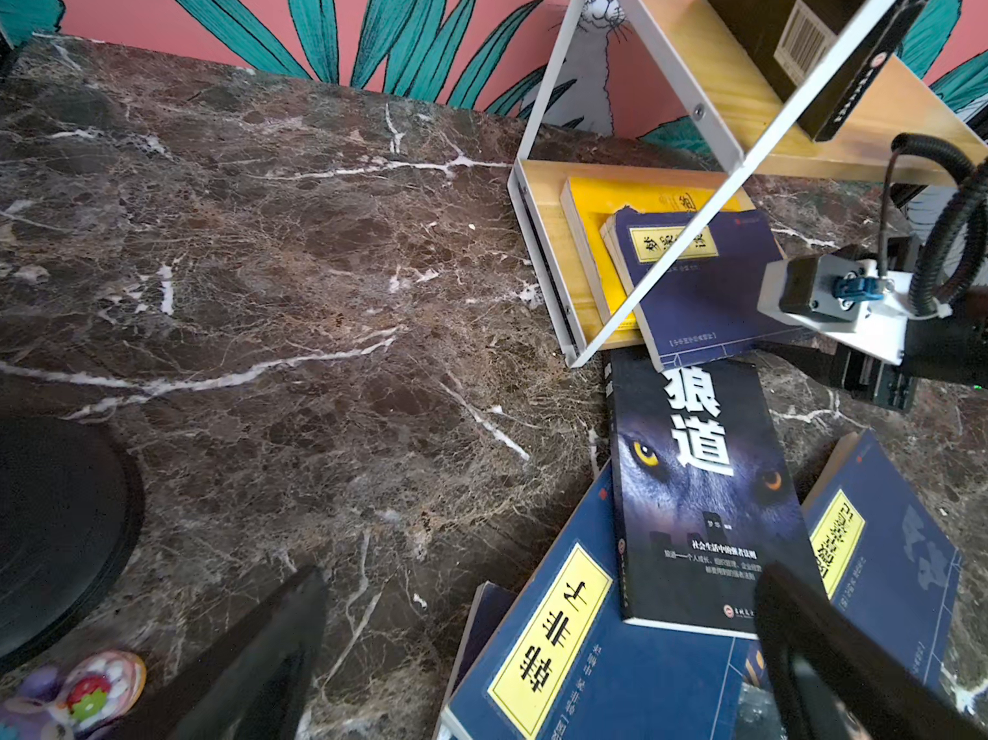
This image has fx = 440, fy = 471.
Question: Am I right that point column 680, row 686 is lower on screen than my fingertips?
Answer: yes

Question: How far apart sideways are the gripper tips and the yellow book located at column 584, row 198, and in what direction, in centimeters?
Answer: right 5 centimeters

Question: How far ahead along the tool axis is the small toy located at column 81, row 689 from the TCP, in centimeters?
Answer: 4 centimeters

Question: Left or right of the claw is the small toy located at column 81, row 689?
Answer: left

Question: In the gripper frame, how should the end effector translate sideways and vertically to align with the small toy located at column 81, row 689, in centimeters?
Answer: left 19 centimeters and down 12 centimeters

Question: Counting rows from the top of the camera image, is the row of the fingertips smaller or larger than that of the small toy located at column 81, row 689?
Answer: smaller

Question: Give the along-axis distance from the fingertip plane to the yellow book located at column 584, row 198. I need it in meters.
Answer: 0.35 meters

